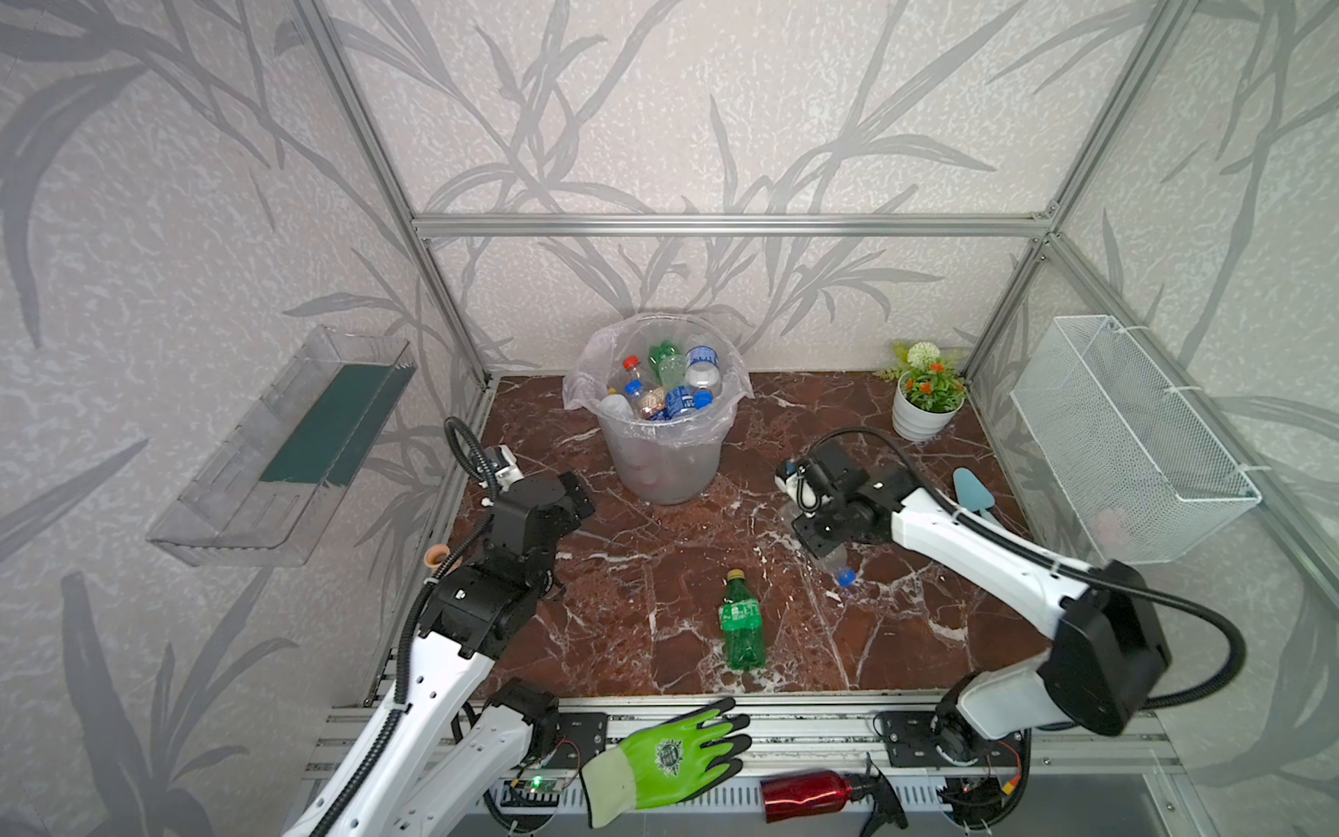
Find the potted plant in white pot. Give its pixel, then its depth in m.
(930, 392), 0.989 m
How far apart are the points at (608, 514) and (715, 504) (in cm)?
20.8
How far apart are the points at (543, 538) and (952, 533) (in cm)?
42.0
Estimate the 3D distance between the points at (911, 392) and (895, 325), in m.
0.220
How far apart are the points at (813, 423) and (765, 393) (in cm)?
13.3
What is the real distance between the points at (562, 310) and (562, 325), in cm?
4.5
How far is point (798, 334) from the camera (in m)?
1.194
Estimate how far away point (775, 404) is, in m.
1.175
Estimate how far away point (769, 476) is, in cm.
105.1
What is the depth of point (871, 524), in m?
0.591
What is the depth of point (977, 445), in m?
1.103
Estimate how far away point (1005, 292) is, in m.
1.089
